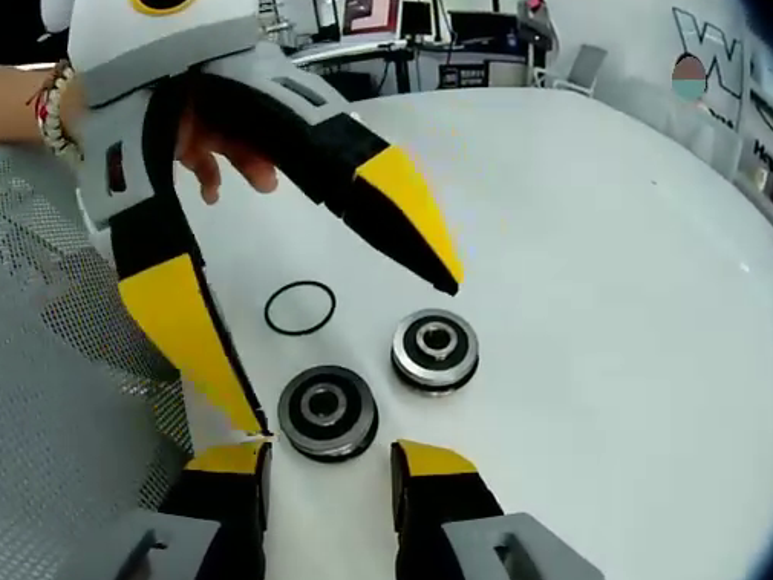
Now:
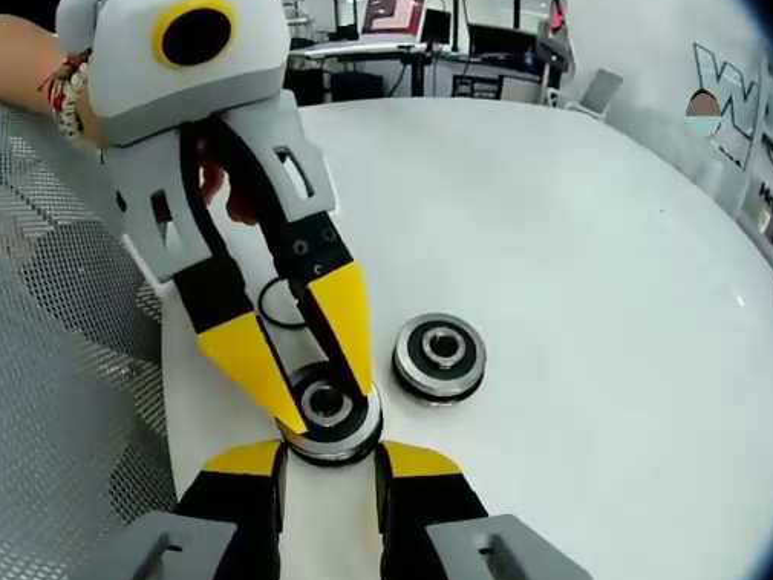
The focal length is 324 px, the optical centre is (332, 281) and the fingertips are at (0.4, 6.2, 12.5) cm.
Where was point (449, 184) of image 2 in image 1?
[438, 179]
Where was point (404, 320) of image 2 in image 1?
[399, 318]
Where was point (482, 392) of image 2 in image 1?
[477, 379]
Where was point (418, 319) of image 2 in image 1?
[412, 316]
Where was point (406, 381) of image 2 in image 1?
[404, 375]
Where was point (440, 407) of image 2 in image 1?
[437, 397]
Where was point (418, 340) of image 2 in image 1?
[413, 336]
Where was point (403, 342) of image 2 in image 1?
[399, 339]
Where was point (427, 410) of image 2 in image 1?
[426, 401]
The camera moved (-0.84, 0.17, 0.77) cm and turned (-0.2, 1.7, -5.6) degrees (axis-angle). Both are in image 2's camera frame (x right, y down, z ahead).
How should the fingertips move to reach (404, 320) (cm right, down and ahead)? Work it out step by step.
In image 1: (399, 318)
Lens distortion: small
Without the rotation = (399, 318) rotated by (0.2, -1.7, 5.6) degrees = (385, 323)
Shift in x = 385 − 404 = -19 px
Pixels from centre = 385 − 332 = 53 px
Depth = (focal length × move right − pixels from centre × move ahead) / shift = (324 × (-0.84) − 53 × 0.77) / (-19) = (-272.16 − 40.81) / (-19) = -312.97 / (-19) = 16.5 cm
Right of the camera = (x − centre x) × depth / focal length = (404 − 332) × 16.5 / 324 = 3.7 cm
Down from the camera = (y − centre y) × depth / focal length = (320 − 281) × 16.5 / 324 = 2.0 cm
From the fingertips = (right, down, depth) − fingertips = (3.7, 2.0, 16.5) − (0.4, 6.2, 12.5) = (3.3, -4.2, 4.0) cm
Between the fingers? no
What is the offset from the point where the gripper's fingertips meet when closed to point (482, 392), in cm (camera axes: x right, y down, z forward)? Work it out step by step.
In image 1: (477, 379)
Lens distortion: too large to triangulate
Depth ≈ 13.5 cm
Right of the camera ≈ 7.1 cm
Down from the camera ≈ 5.2 cm
From the fingertips = (right, down, depth) − fingertips = (7.1, 5.2, 13.5) − (0.4, 6.2, 12.5) = (6.7, -1.0, 1.0) cm
Between the fingers? no
